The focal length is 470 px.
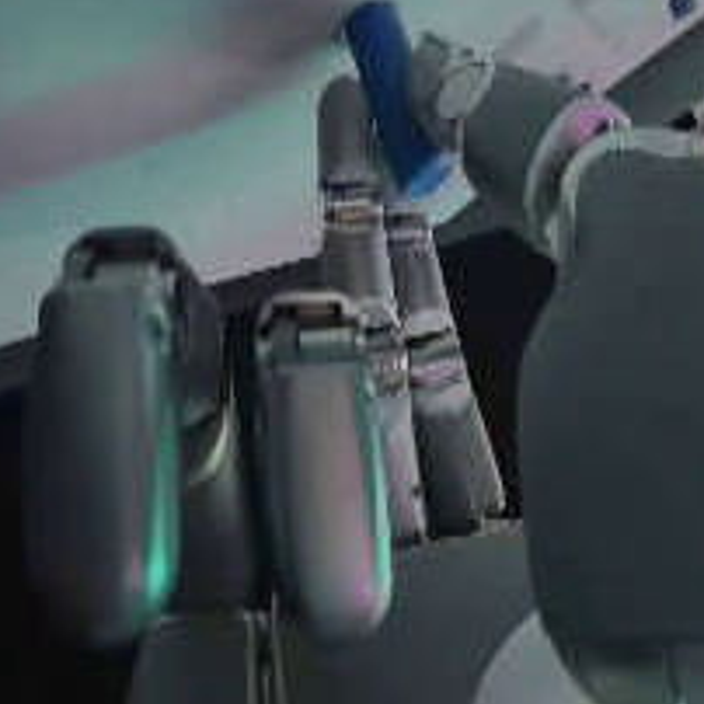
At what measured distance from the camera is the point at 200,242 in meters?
0.233

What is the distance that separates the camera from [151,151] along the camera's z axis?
150 mm

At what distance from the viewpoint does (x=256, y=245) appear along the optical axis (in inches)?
10.62

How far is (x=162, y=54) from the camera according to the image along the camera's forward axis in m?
0.114

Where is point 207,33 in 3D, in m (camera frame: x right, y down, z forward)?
(-0.042, -0.065, 0.114)

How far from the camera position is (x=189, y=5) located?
0.103m

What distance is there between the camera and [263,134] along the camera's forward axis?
171 mm

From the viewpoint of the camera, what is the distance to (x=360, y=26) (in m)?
0.114

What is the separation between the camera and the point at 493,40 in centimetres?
17.1

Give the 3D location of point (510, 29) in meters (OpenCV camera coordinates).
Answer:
(0.061, -0.107, 0.167)

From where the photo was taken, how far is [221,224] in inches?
8.91

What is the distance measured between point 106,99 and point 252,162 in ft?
0.243

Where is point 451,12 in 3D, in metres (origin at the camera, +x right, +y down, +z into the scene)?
(0.030, -0.095, 0.145)
